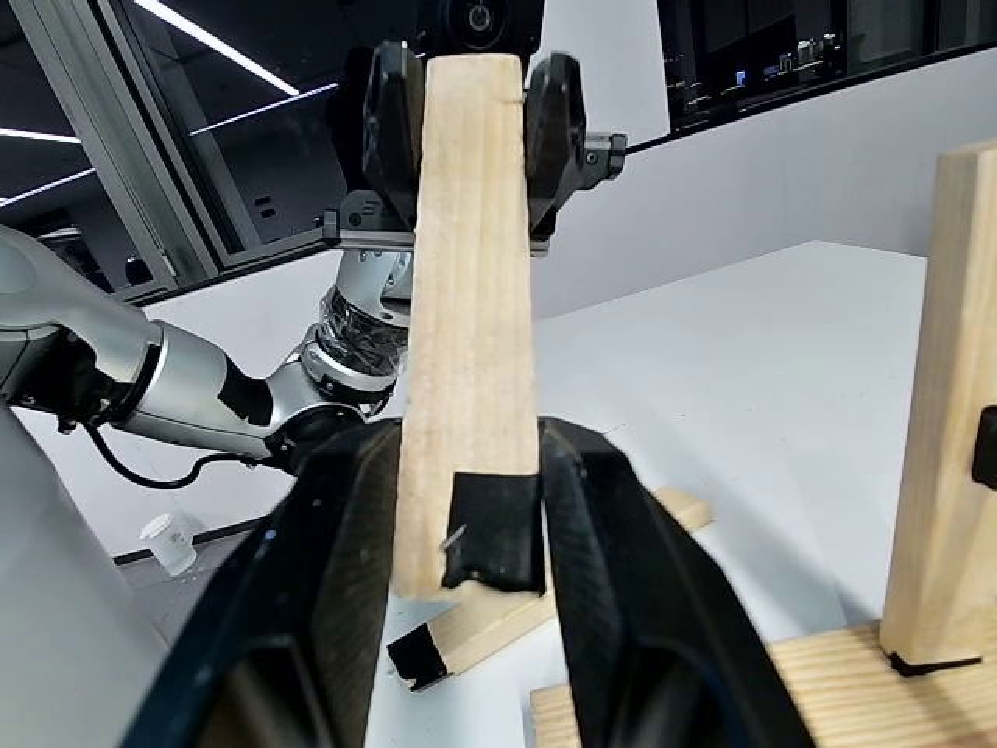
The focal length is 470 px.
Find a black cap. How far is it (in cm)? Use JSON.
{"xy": [499, 530], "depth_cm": 9.2}
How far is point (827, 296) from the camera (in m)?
0.621
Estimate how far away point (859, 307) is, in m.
0.571
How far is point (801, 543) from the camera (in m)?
0.309
